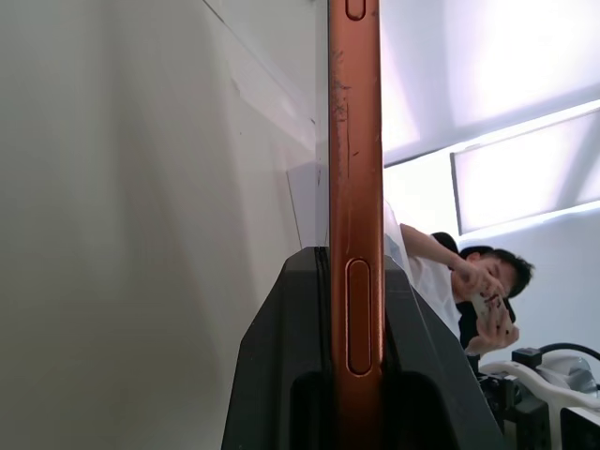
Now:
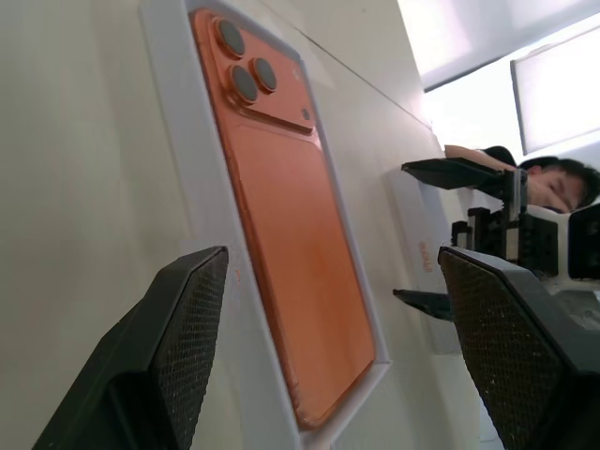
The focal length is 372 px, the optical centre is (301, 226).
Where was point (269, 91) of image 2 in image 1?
moved
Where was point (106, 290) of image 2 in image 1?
[185, 333]
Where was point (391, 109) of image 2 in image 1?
hidden
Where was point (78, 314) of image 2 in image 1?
[169, 353]
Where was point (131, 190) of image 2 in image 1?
[200, 246]
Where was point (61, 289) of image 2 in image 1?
[158, 329]
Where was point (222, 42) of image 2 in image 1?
moved
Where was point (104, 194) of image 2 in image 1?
[183, 248]
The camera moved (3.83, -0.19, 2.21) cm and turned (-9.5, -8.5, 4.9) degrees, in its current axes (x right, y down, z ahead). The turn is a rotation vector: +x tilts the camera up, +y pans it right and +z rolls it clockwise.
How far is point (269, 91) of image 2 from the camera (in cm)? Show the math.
In image 1: it moved, so can't triangulate
Depth ≈ 15.9 cm
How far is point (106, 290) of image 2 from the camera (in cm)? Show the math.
In image 1: (185, 333)
Lens distortion: small
Corrected for the turn = (185, 333) rotated by (9.5, 8.5, -4.9) degrees = (252, 273)
Parallax in x = 252 − 106 = 146 px
Pixels from centre = 252 − 301 = -49 px
Depth = (focal length × move right − pixels from centre × move ahead) / parallax = (372 × 3.83 − (-49) × 2.21) / 146 = (1424.76 − (-108.29)) / 146 = 1533.05 / 146 = 10.5 cm
